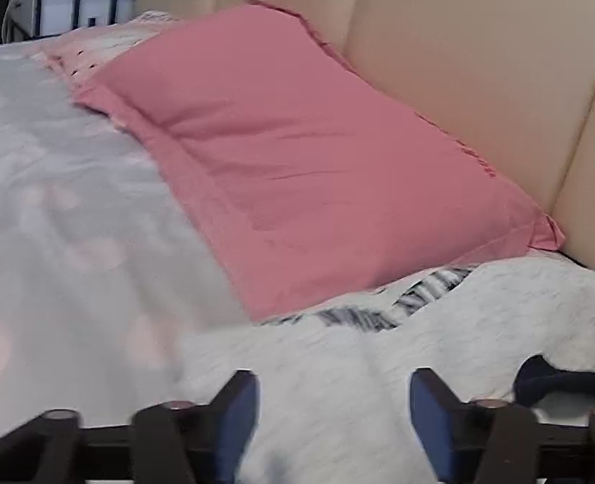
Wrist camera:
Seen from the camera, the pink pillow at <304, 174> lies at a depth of 63 centimetres.
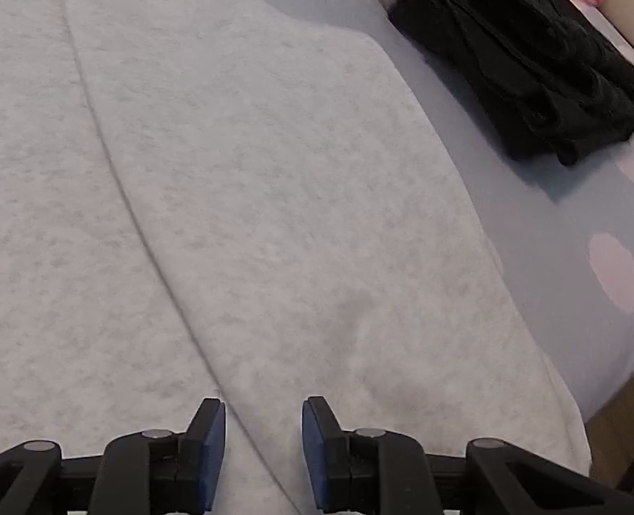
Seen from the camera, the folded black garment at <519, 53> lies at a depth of 40 centimetres.
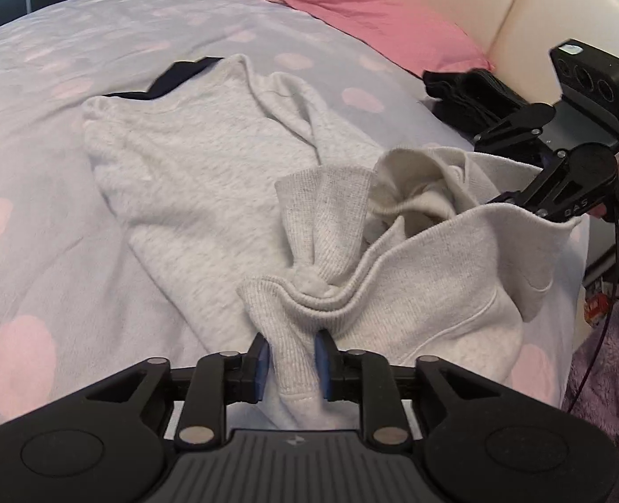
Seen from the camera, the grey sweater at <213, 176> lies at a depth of 28 centimetres.
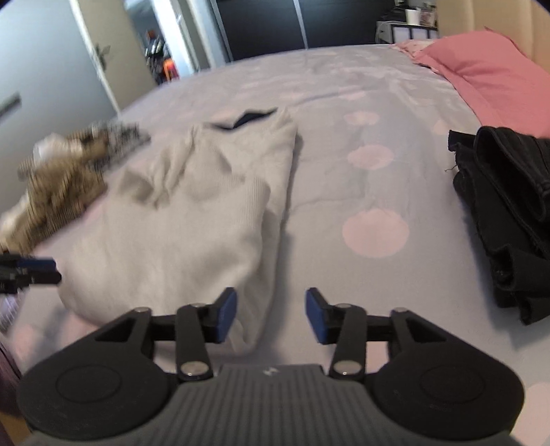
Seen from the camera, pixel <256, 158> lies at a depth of 40 centimetres.
